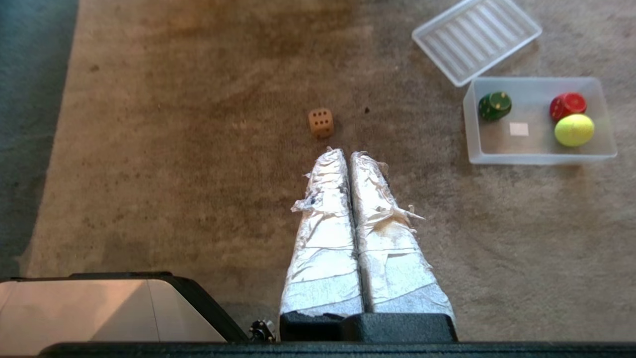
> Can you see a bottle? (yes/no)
no
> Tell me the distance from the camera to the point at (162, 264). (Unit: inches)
27.0in
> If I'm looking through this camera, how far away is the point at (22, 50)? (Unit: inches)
33.2in
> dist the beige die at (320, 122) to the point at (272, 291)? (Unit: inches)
14.7in
